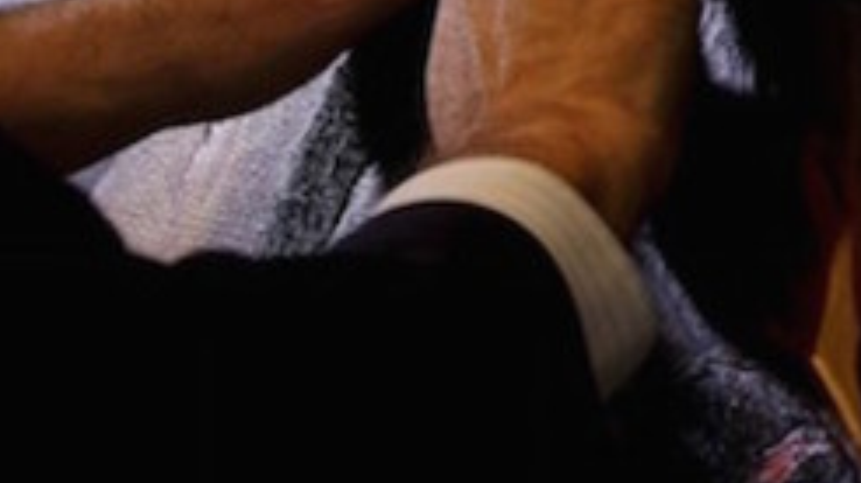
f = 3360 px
What's the camera depth reading for the white shirt cuff seen at [565, 243]? Reply in plain English.

Roughly 104.0 cm from the viewpoint.

What's the range from the camera to the spot at pixel [355, 299]? Reply in plain English.

I'd say 99.3 cm.

Give an estimate of the distance between the spot at pixel [131, 327] and the white shirt cuff seen at [565, 243]. Reply in plain English.

Straight line: 15.5 cm.

Need depth of the spot at pixel [131, 327] from the camera. Reply in plain English.

Roughly 95.2 cm from the viewpoint.

Let me know the depth of the spot at pixel [813, 239]. Reply in plain English.

Approximately 111.4 cm.

